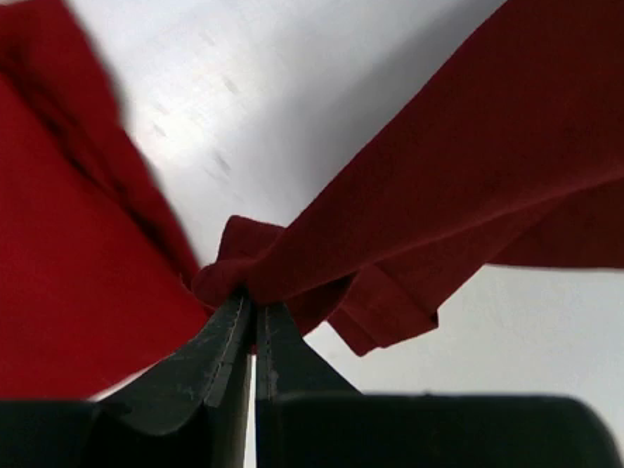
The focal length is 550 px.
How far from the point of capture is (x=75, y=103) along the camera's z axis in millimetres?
293

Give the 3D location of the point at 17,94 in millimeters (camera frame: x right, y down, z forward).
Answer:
(-153, -72, 275)

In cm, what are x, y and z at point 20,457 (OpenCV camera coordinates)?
(-1.7, 1.3, 3.0)

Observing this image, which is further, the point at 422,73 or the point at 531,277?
the point at 531,277

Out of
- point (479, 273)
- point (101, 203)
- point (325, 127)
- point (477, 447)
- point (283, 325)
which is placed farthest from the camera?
point (479, 273)

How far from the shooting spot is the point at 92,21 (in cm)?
29.4

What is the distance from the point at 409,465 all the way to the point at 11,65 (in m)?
0.315

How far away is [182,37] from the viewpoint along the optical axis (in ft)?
0.980

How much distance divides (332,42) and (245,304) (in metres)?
0.213

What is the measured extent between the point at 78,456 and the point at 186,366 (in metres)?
0.061

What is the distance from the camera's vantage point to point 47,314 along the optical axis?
0.305m

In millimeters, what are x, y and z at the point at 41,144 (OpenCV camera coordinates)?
(-138, -46, 272)

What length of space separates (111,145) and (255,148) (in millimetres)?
82

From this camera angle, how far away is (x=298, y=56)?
305 mm

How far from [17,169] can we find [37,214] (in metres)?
0.025

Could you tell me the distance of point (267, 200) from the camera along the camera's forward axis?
33.0cm

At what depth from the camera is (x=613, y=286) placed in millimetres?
357

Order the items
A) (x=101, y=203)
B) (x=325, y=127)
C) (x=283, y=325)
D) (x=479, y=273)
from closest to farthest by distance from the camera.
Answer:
(x=283, y=325), (x=101, y=203), (x=325, y=127), (x=479, y=273)

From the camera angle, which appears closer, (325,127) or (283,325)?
(283,325)

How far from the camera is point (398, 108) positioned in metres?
0.317

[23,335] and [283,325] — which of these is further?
[23,335]

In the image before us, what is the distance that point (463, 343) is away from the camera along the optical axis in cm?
36.9

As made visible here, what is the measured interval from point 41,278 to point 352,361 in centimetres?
20.1
